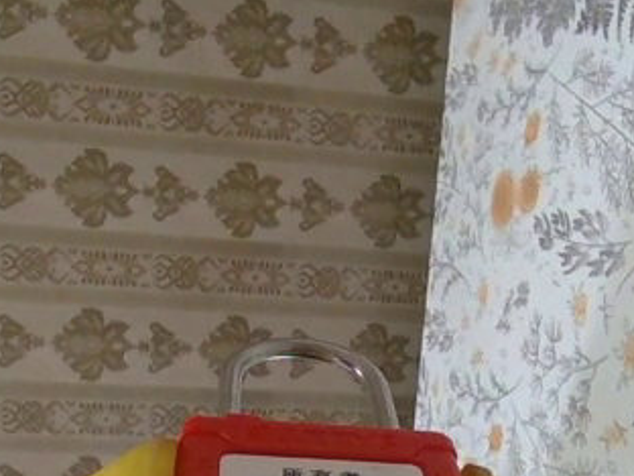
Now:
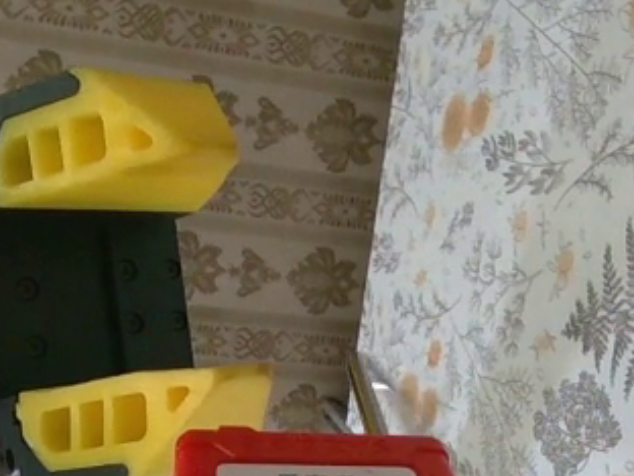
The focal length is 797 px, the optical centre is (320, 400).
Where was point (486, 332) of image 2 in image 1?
[550, 419]
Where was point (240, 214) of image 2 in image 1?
[289, 295]
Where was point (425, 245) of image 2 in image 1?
[480, 324]
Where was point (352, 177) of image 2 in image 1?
[401, 252]
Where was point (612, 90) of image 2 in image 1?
out of view
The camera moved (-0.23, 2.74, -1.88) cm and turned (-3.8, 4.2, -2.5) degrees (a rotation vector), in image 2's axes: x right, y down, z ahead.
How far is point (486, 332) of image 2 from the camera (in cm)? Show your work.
Same point in image 1: (550, 419)
Lens distortion: small
Without the rotation = (550, 419) rotated by (3.8, -4.2, 2.5) degrees = (488, 375)
Parallax in y = 375 - 332 = 43 px
Pixels from centre = 375 - 400 = -25 px
Depth = (focal length * move down - pixels from centre * move ahead) / parallax = (797 * 2.74 - (-25) * (-1.88)) / 43 = (2183.78 - 47) / 43 = 2136.78 / 43 = 49.7 cm
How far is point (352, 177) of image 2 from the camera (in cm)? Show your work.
Same point in image 1: (401, 252)
Lens distortion: small
Without the rotation = (401, 252) rotated by (3.8, -4.2, 2.5) degrees = (351, 200)
Parallax in y = 200 - 177 = 23 px
Pixels from centre = 200 - 400 = -200 px
Depth = (focal length * move down - pixels from centre * move ahead) / parallax = (797 * 2.74 - (-200) * (-1.88)) / 23 = (2183.78 - 376) / 23 = 1807.78 / 23 = 78.6 cm
